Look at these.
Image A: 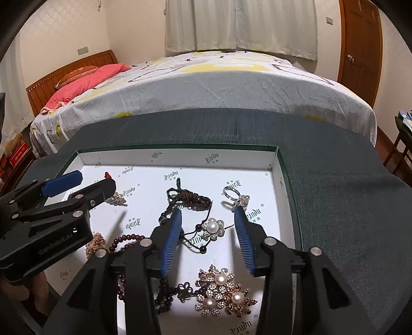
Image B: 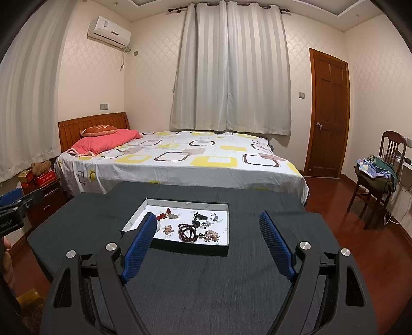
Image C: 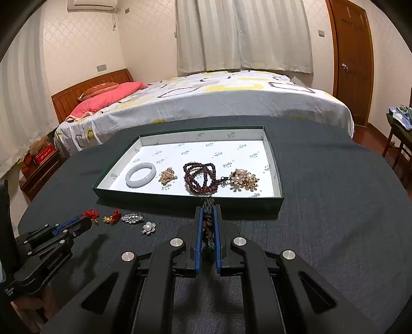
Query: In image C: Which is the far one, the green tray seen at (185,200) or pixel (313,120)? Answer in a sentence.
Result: The more distant is pixel (313,120).
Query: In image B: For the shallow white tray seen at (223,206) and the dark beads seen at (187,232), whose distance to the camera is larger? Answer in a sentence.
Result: The shallow white tray is further.
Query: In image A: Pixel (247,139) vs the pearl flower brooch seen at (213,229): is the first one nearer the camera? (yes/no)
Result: no
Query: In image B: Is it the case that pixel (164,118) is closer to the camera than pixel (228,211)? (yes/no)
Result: no
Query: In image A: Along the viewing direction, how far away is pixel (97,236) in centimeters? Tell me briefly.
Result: Roughly 12.9 cm.
